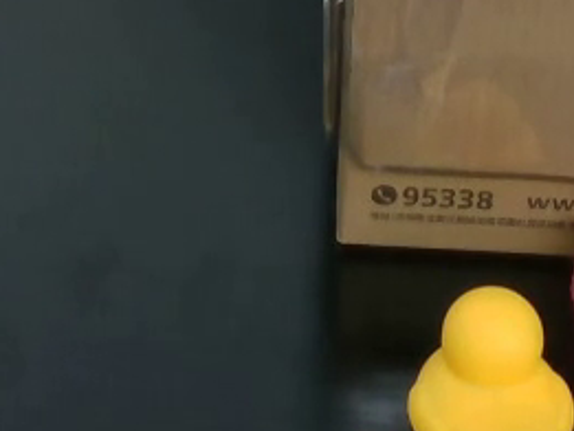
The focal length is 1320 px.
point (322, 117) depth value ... 0.499 m
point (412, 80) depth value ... 0.388 m
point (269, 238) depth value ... 0.446 m
